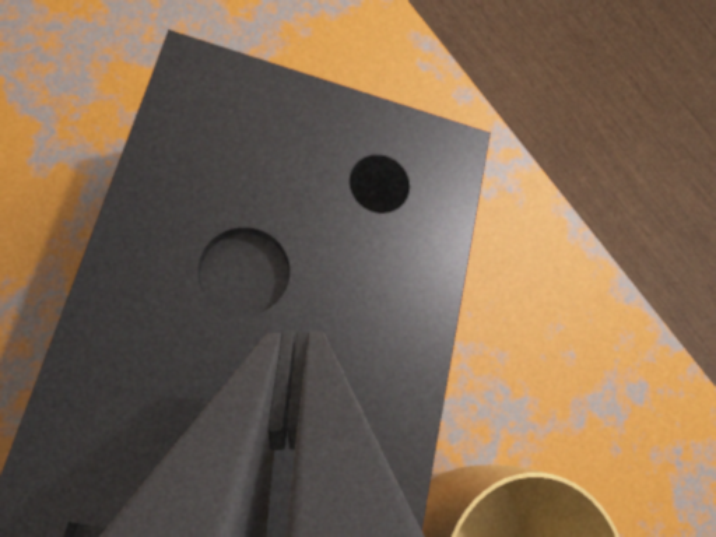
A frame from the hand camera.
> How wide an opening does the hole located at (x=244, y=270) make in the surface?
1.1 inches
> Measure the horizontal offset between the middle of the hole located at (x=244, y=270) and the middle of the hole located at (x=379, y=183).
2.0 inches
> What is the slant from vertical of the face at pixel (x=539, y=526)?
12°
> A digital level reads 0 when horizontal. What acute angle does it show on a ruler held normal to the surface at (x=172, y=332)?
90°
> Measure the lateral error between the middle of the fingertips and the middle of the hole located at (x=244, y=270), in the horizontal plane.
1.1 inches
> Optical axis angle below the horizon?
73°
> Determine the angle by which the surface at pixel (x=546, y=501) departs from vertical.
9°
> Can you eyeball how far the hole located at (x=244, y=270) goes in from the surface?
0.3 inches
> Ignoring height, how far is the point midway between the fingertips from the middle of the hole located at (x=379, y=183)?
2.4 inches
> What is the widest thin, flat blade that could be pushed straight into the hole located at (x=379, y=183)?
0.8 inches
